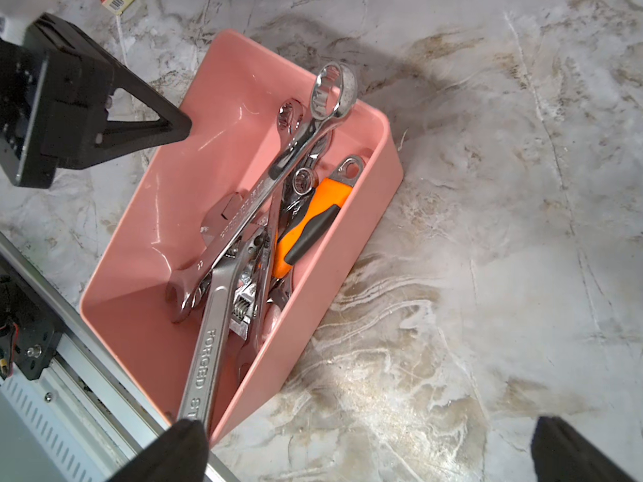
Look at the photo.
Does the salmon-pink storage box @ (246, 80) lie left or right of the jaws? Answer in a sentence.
To line up with the salmon-pink storage box @ (246, 80), the gripper must shift left.
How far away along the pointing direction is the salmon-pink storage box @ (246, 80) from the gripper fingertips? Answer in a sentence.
The salmon-pink storage box @ (246, 80) lies ahead of the gripper tips, along the gripper axis, by 23.9cm.
